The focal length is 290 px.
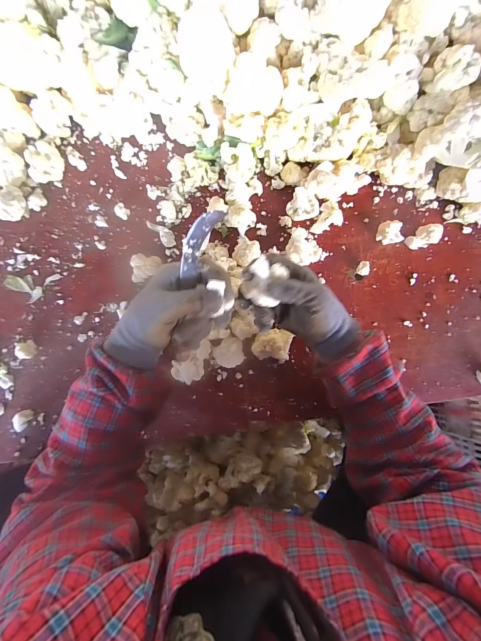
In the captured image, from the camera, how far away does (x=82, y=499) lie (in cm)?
28.5

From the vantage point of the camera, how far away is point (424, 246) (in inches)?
20.56

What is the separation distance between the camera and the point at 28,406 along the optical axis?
480 millimetres

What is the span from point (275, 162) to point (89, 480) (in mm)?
559

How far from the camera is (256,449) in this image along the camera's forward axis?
1.711 ft

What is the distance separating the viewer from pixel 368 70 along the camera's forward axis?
0.414 meters

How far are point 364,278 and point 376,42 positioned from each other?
1.151ft

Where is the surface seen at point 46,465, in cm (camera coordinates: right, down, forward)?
(-20.2, 15.2, 30.4)

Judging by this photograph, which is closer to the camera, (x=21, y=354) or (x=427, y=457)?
(x=427, y=457)

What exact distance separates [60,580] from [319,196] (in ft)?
1.887

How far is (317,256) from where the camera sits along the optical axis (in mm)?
516

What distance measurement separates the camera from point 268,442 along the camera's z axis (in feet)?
1.805

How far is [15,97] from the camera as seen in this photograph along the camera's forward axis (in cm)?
51.6

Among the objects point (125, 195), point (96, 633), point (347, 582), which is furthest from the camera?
point (125, 195)

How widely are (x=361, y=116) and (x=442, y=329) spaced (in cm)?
38.3

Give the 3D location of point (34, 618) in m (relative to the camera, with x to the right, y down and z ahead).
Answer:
(-0.104, 0.152, 0.148)

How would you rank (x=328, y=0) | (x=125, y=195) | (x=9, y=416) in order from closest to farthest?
(x=328, y=0)
(x=9, y=416)
(x=125, y=195)

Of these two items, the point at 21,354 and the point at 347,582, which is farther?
the point at 21,354

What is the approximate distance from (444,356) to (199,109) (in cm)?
60.6

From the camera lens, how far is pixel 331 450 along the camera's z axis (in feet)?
1.850

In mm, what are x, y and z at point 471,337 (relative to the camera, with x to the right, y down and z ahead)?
(398, 30, 504)

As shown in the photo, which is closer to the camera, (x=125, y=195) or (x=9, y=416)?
(x=9, y=416)

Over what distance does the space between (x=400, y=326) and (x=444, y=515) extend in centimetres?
32.4
